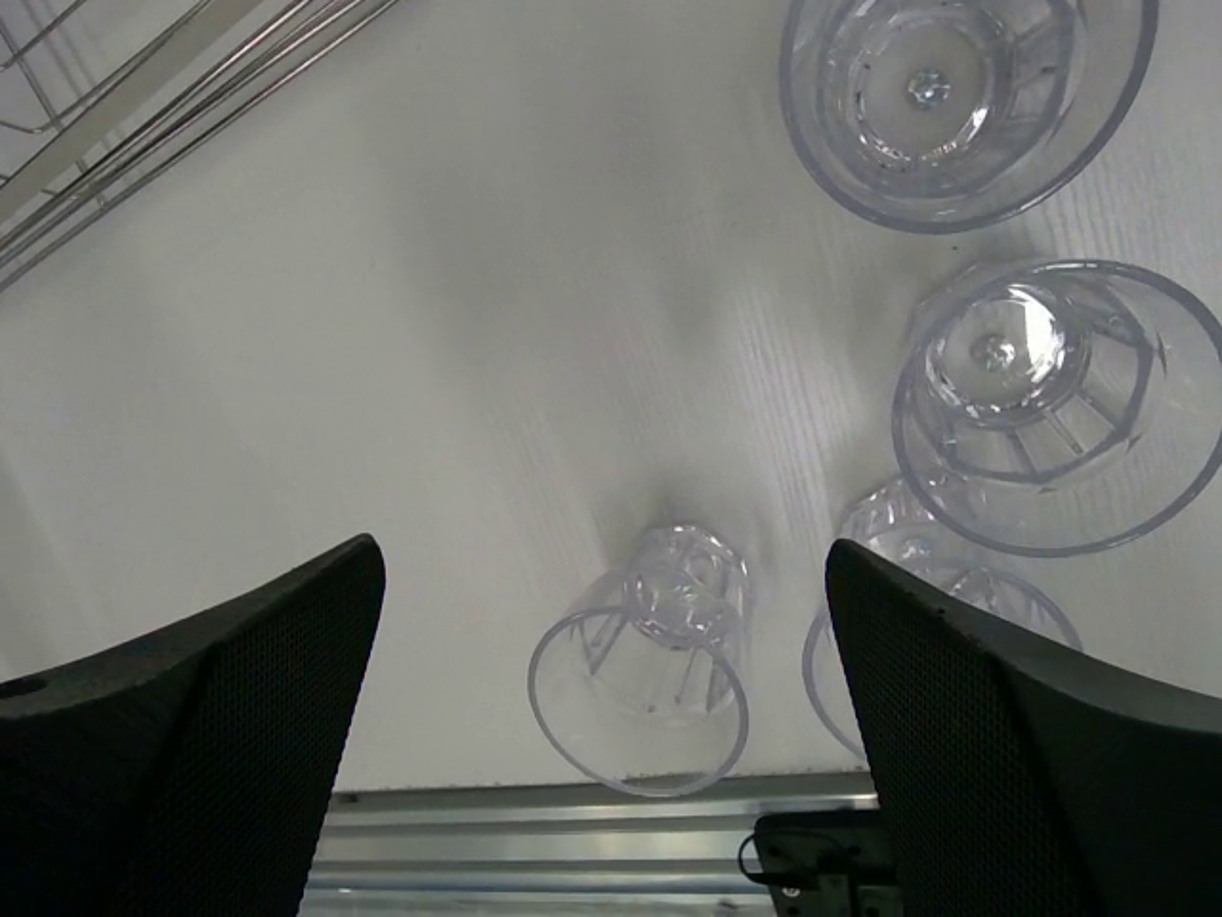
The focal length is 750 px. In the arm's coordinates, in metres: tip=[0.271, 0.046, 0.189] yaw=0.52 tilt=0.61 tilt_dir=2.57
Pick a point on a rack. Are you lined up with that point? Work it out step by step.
Rack: pixel (96, 123)
Where the gripper would land if lowered vertically: (740, 365)
Error right in the image ≈ -0.204 m
Error up in the image ≈ 0.089 m
Image right, in the arm's axes = (cos(yaw), sin(yaw)) = (cos(0.52), sin(0.52)) = (0.868, 0.497)
Image up, in the arm's axes = (-sin(yaw), cos(yaw)) = (-0.497, 0.868)
Move = error right × image right + error up × image up = -0.204 × (0.868, 0.497) + 0.089 × (-0.497, 0.868) = (-0.221, -0.024) m
New position = tip + move = (0.271, 0.046) + (-0.221, -0.024) = (0.050, 0.022) m
Length of the move = √((-0.221)² + (-0.024)²) = 0.222 m
Lined up (within 0.02 m)? 0.222 ≥ 0.02, so no
